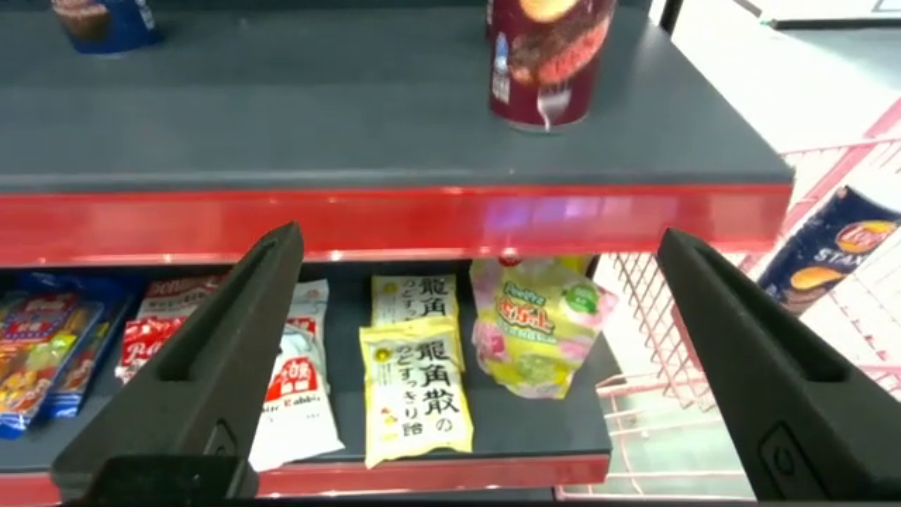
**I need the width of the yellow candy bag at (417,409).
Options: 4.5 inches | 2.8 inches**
4.5 inches

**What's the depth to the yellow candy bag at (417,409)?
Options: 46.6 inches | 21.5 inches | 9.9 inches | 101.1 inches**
21.5 inches

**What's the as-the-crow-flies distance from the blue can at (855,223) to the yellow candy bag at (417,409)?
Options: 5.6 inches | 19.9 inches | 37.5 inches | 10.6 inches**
19.9 inches

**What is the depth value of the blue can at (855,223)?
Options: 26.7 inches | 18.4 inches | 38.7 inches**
18.4 inches

